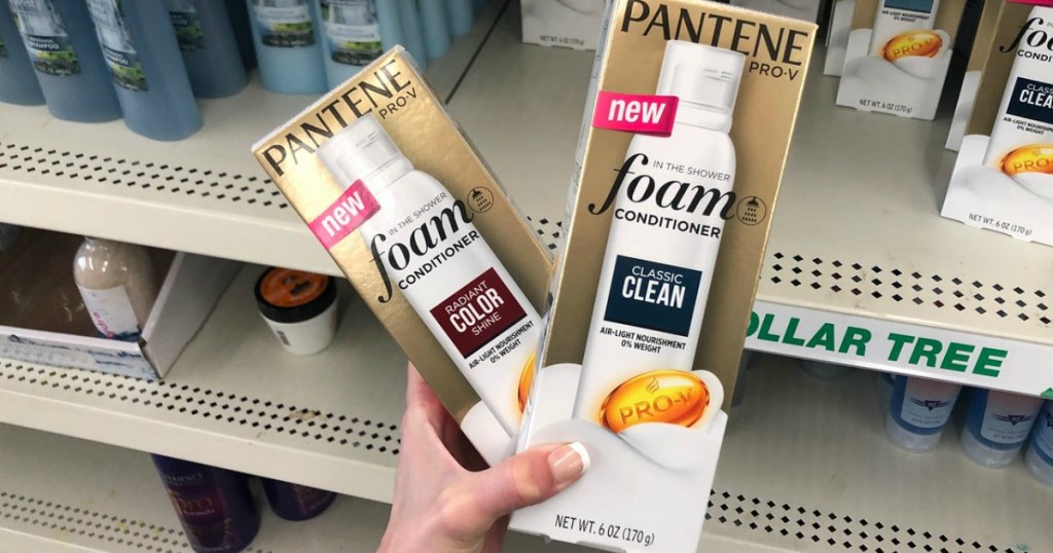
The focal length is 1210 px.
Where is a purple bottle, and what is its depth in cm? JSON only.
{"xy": [296, 500], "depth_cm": 89.4}
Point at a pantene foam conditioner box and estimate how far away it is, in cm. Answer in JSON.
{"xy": [422, 237], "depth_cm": 45.9}
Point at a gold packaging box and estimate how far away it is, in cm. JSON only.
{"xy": [433, 158], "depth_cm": 46.3}
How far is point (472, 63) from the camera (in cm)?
69.4
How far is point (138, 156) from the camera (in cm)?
63.6
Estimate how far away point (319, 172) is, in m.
0.451
